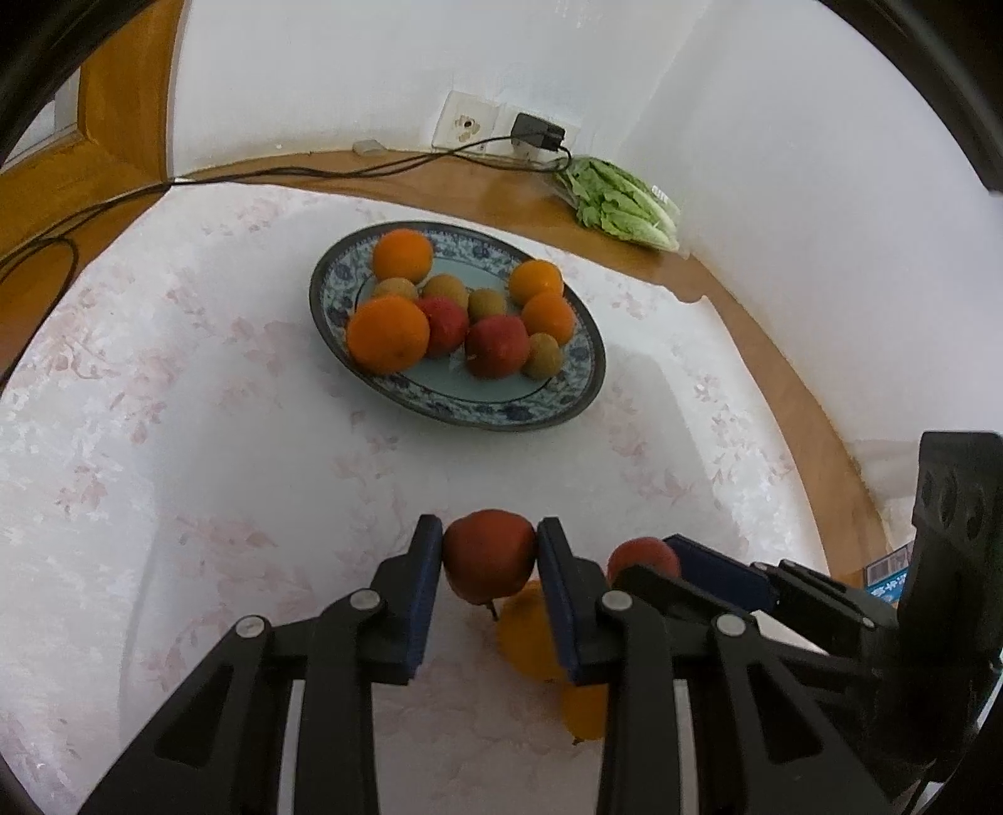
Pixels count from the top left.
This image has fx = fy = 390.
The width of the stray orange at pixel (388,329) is 4 cm.
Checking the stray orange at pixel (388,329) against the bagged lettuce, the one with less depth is the stray orange.
